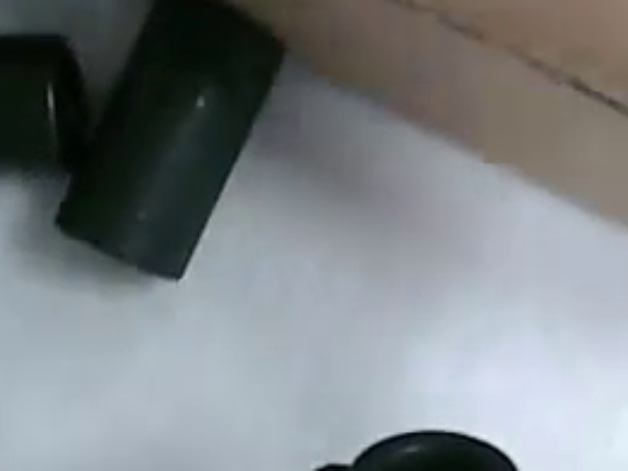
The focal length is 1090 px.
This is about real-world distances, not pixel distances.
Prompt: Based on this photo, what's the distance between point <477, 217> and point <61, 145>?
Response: 6.0 cm.

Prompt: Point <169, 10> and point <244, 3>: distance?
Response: 1.1 cm.

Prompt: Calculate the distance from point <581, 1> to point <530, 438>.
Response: 6.6 cm.

